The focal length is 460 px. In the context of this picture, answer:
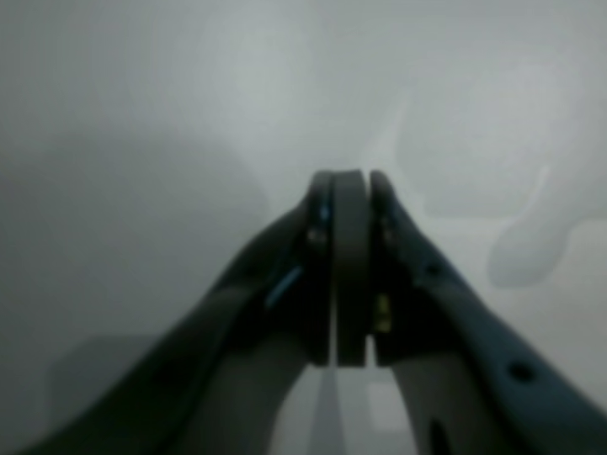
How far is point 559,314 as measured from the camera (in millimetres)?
131

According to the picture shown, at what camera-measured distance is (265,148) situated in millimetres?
149

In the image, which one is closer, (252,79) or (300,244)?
(300,244)

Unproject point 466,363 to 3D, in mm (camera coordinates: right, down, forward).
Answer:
(23, 19, 62)

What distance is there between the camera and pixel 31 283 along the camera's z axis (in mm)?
160

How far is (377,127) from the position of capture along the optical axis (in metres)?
0.143

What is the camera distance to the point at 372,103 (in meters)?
0.144

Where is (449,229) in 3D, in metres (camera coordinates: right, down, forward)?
(0.045, 0.000, 0.137)

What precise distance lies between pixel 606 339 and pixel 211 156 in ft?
0.441

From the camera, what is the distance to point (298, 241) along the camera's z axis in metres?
0.092

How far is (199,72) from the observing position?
153mm

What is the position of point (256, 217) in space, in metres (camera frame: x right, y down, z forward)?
(-0.014, -0.003, 0.148)

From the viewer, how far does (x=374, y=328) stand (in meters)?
0.095

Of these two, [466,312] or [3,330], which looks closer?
[466,312]

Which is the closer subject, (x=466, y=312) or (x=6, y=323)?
(x=466, y=312)

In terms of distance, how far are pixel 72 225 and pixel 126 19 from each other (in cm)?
7.1

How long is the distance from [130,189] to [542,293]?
0.134 metres

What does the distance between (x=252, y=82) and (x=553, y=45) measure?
9.6 centimetres

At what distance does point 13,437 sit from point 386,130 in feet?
0.513

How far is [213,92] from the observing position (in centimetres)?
15.2

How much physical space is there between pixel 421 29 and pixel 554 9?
42mm
